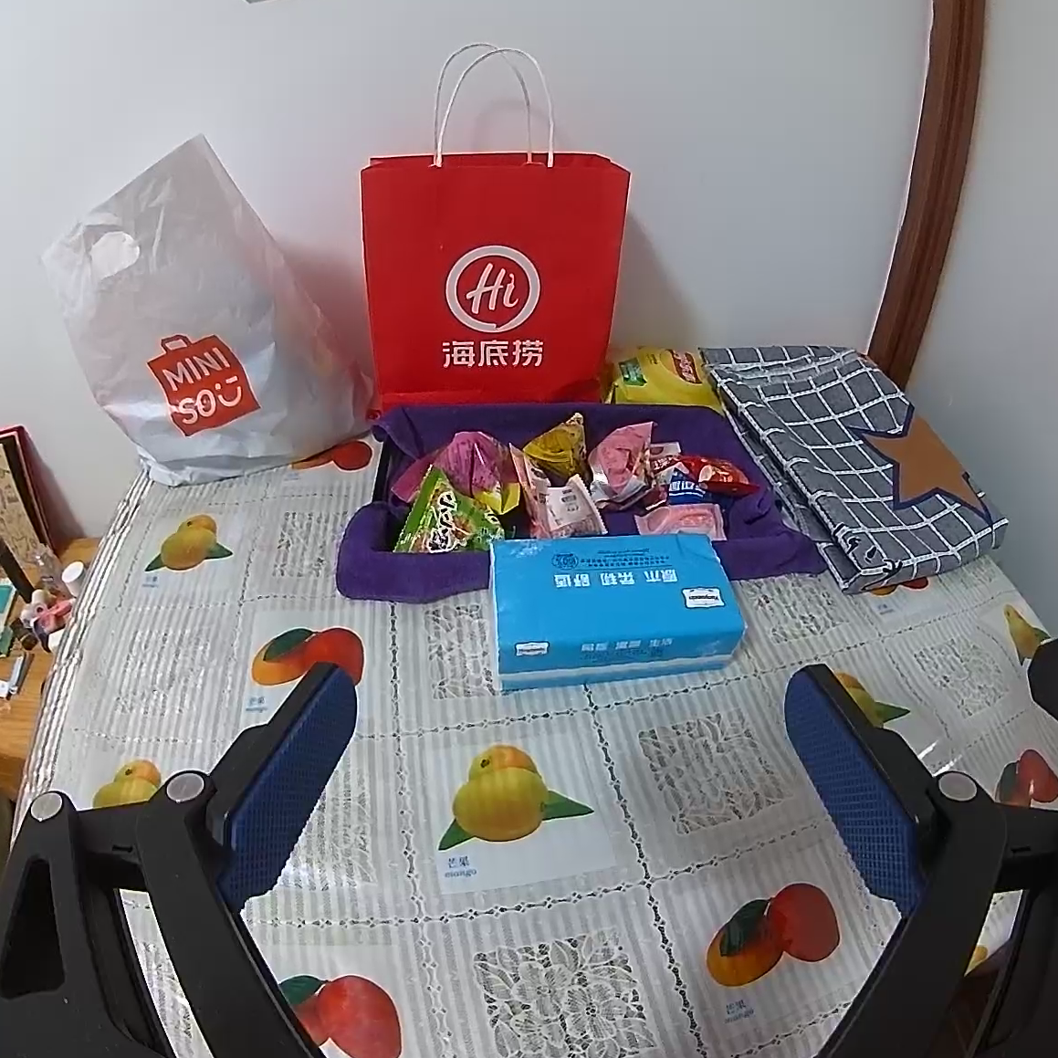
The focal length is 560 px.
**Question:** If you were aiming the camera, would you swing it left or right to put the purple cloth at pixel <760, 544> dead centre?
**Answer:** right

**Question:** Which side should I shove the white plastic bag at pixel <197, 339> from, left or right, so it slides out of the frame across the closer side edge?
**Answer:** right

